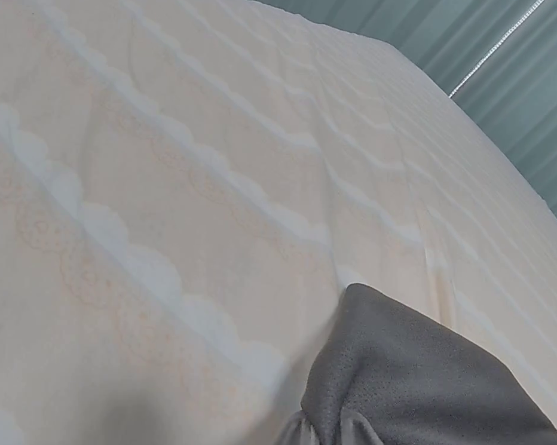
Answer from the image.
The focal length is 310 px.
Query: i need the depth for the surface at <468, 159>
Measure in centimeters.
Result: around 52.2 centimeters
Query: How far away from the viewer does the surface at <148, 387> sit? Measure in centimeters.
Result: around 8.8 centimeters
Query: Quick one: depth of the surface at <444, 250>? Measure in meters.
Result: around 0.240 meters
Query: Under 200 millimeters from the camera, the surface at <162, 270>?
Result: yes
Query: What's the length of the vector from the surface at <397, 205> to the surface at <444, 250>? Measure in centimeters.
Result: around 5.8 centimeters
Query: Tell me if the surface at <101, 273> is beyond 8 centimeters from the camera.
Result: yes
